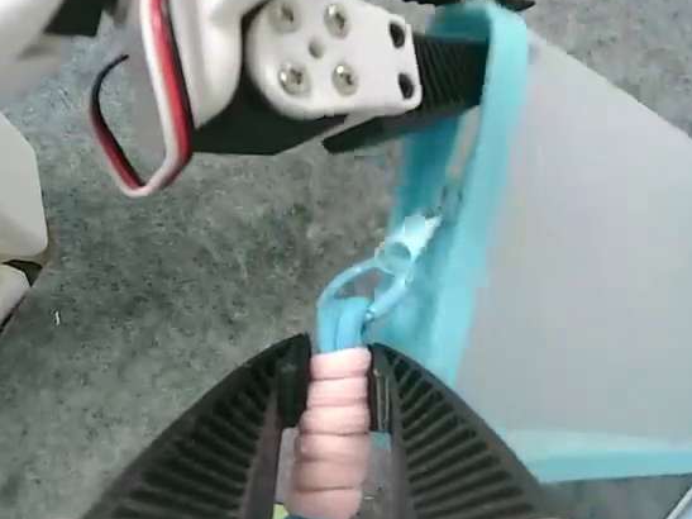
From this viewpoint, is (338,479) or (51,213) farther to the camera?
(51,213)

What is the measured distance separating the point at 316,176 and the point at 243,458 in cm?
17.2

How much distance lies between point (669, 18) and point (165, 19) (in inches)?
11.50

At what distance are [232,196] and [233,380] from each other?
5.63 inches

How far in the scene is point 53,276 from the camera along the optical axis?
228mm

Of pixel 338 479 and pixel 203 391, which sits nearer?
pixel 338 479

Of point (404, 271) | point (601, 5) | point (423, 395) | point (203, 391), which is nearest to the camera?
point (423, 395)

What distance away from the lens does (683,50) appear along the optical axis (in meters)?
0.290

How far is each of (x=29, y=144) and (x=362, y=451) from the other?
0.602 feet

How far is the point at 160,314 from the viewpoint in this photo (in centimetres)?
23.1

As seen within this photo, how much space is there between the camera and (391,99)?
11.7 centimetres

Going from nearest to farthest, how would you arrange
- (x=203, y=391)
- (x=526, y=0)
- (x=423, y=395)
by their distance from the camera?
(x=423, y=395) < (x=526, y=0) < (x=203, y=391)

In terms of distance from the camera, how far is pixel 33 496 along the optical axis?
0.211m

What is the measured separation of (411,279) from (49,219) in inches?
6.31

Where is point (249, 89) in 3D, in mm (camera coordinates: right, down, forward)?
(-17, -30, 102)

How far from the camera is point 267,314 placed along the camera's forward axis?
23.6 centimetres

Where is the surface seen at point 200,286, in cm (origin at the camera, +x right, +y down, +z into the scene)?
(-5.9, 1.1, 23.5)

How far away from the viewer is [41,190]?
0.233m

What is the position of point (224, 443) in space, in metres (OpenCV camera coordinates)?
(-0.020, 0.030, 0.095)

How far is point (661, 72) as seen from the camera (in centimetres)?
28.5

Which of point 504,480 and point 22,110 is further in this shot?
point 22,110

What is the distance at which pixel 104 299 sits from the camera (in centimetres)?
22.9
